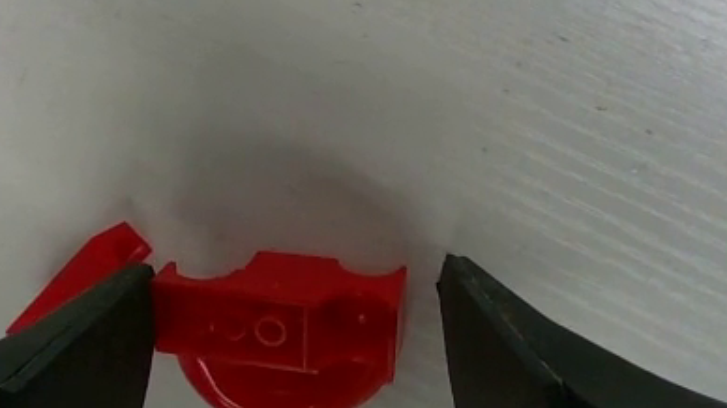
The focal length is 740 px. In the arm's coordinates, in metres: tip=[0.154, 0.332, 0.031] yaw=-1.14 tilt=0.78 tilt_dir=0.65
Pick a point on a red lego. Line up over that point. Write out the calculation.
Red lego: at (278, 335)
Spot straight below the gripper: (298, 276)
Offset right in the image ≈ 0.000 m
Offset up in the image ≈ -0.008 m
Image right, in the arm's axes = (cos(yaw), sin(yaw)) = (cos(-1.14), sin(-1.14)) = (0.418, -0.909)
Image up, in the arm's axes = (-sin(yaw), cos(yaw)) = (0.909, 0.418)
Move = offset right · image right + offset up · image up = 0.000 · (0.418, -0.909) + (-0.008) · (0.909, 0.418) = (-0.007, -0.003) m
Goal = tip + move = (0.154, 0.332) + (-0.007, -0.003) = (0.147, 0.329) m
Distance to move = √((-0.007)² + (-0.003)²) = 0.008 m
Lined up to begin with (within 0.02 m)? 0.008 < 0.02, so yes
